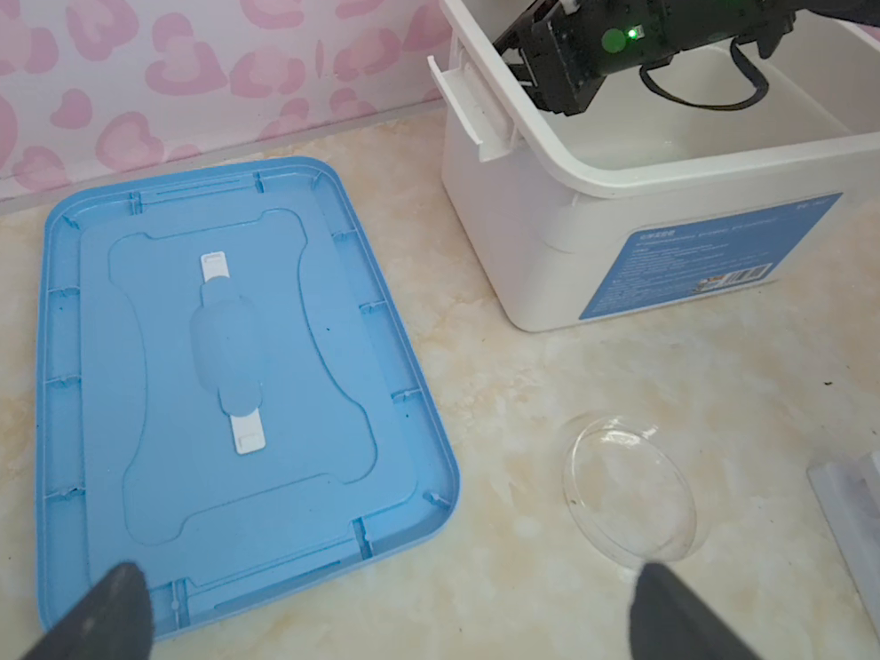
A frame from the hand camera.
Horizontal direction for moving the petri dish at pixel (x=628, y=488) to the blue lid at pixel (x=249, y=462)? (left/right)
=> left
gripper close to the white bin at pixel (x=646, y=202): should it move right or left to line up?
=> right
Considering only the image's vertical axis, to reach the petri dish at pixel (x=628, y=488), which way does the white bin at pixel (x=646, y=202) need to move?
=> down
